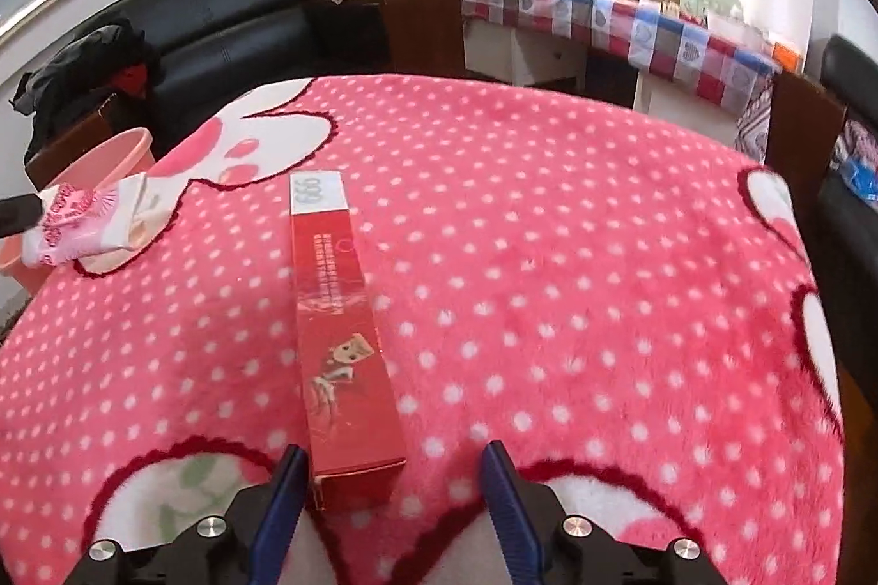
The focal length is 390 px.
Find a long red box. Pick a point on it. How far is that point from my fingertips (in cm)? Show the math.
Where the fingertips would meet: at (397, 457), depth ≈ 12.9 cm
Long red box: at (340, 325), depth ≈ 11.3 cm
Forward = object depth - fingertip depth = 11.3 - 12.9 = -1.6 cm
Right of the fingertips ≈ -1.7 cm
Down from the fingertips ≈ -4.3 cm
Straight-line distance = √(forward² + right² + down²) = √((-1.6)² + (-1.7)² + (-4.3)²) = 4.9 cm
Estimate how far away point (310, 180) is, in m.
0.162
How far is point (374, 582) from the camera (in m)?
0.106
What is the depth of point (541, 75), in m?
1.230
